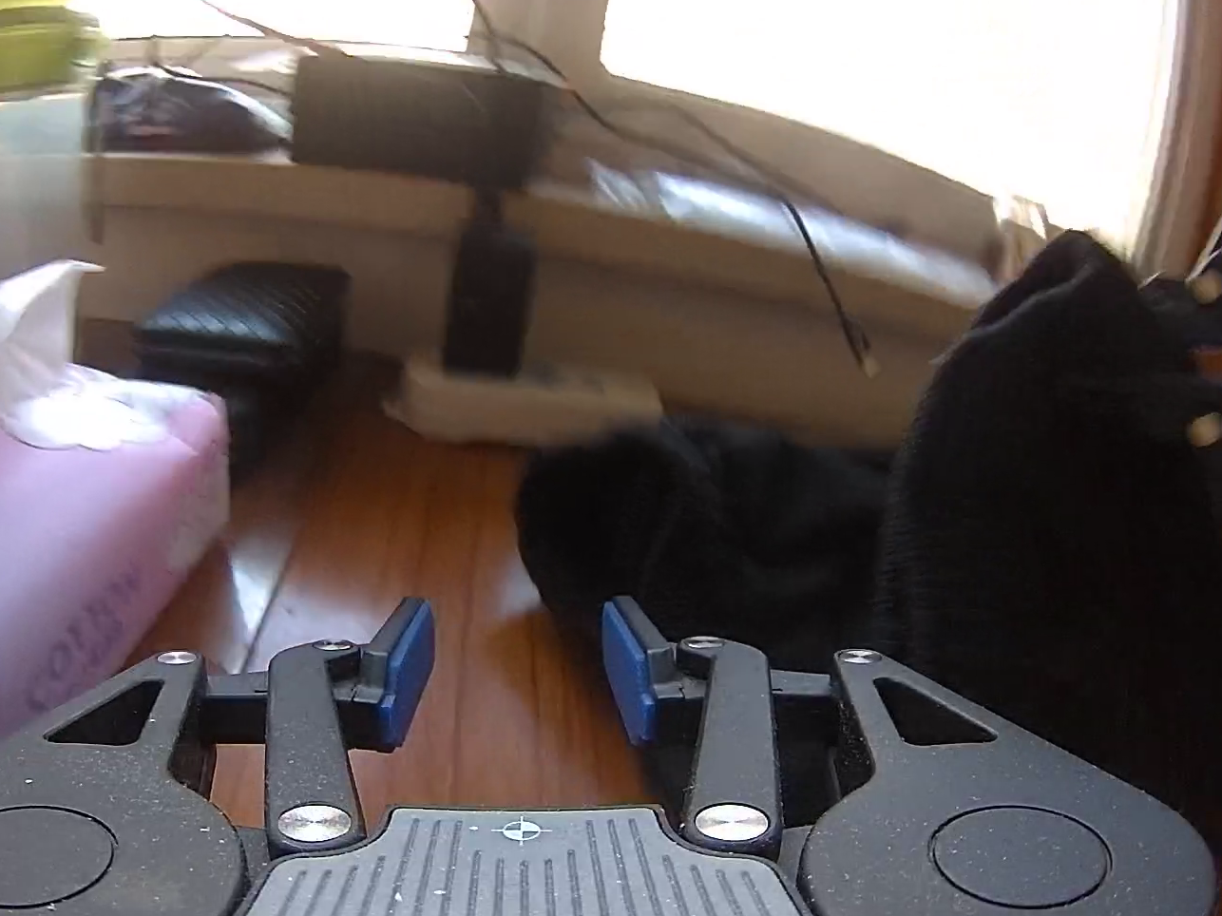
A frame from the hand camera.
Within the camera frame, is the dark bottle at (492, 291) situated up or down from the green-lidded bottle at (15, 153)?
down
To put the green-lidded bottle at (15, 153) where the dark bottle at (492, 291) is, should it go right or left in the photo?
right
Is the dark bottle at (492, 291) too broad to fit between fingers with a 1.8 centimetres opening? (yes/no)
yes
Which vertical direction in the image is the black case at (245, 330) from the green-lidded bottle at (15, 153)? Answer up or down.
down
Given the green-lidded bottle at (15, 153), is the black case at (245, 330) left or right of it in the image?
right
